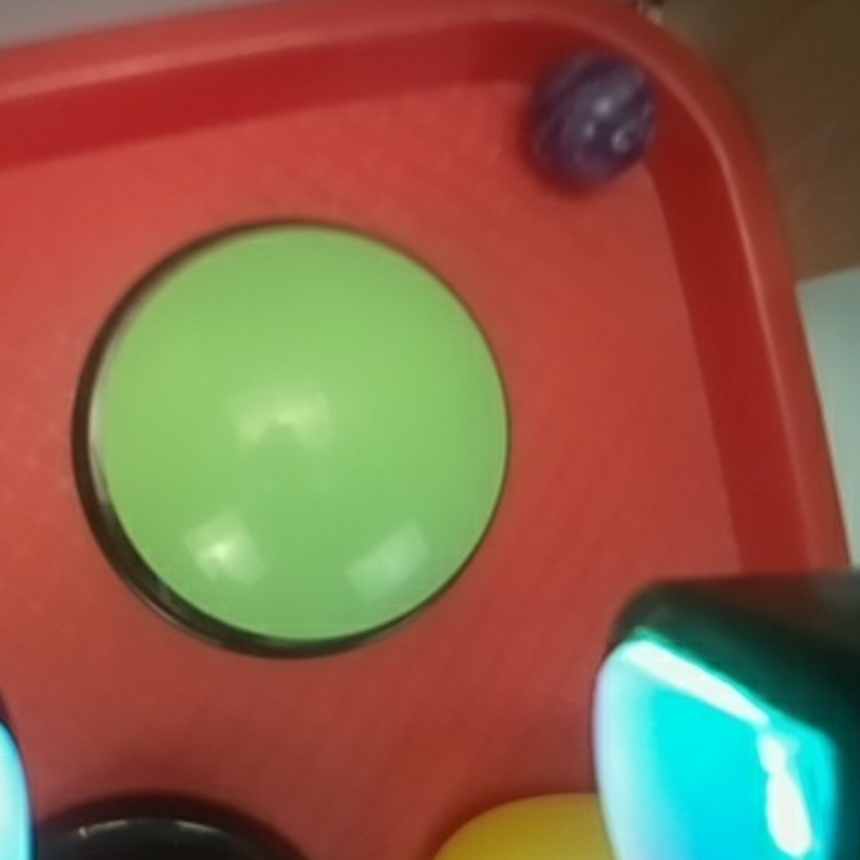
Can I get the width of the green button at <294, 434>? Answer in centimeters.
Roughly 7.1 cm.
